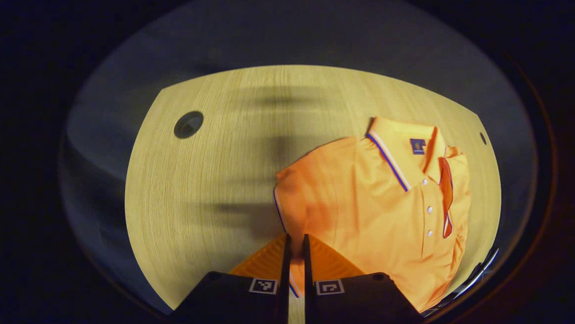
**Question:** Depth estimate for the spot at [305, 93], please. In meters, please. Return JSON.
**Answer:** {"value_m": 0.234}

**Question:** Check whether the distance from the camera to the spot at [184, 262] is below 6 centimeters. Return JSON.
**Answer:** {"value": false}

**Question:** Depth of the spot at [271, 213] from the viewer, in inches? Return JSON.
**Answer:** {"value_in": 6.7}

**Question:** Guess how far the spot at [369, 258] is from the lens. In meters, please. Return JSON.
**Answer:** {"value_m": 0.141}

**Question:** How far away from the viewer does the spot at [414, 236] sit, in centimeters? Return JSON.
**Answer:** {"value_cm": 14.7}

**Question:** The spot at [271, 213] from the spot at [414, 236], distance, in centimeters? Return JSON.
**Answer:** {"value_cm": 20.6}

